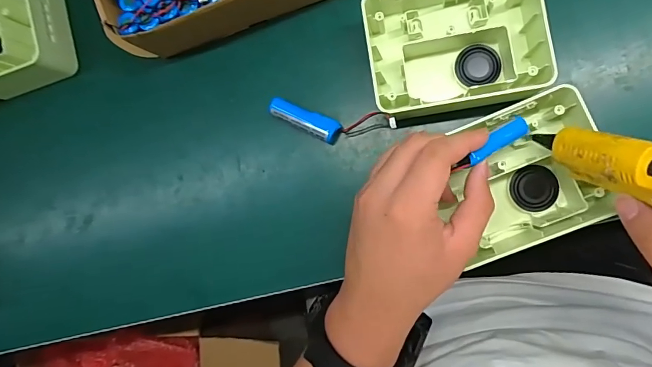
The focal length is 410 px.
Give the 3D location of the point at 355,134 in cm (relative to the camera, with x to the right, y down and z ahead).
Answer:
(2.8, -4.6, 37.9)

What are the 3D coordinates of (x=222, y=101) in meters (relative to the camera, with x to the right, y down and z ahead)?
(-0.098, -0.080, 0.395)

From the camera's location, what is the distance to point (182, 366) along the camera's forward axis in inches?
34.09

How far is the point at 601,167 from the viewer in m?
0.256

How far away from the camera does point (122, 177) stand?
424mm

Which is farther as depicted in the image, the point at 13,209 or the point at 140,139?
the point at 13,209

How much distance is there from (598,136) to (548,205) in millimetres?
88

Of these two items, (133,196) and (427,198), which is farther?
(133,196)

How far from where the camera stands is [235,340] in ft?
2.647

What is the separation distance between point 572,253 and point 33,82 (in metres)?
0.583

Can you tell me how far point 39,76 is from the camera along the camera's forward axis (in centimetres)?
42.0

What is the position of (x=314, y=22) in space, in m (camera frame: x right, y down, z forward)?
(-0.011, -0.154, 0.384)

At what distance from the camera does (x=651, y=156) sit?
0.766ft

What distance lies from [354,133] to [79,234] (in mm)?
306

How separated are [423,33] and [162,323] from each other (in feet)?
2.385

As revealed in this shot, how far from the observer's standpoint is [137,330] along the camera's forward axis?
820 mm

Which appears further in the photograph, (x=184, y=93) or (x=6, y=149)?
(x=6, y=149)

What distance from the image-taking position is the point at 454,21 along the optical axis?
35.4 cm

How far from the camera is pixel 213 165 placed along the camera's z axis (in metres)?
0.408

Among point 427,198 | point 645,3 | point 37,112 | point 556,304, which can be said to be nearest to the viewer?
point 427,198

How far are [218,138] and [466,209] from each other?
0.241 meters

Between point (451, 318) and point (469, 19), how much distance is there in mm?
295

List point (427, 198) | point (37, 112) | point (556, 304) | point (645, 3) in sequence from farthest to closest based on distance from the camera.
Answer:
point (37, 112) → point (556, 304) → point (645, 3) → point (427, 198)
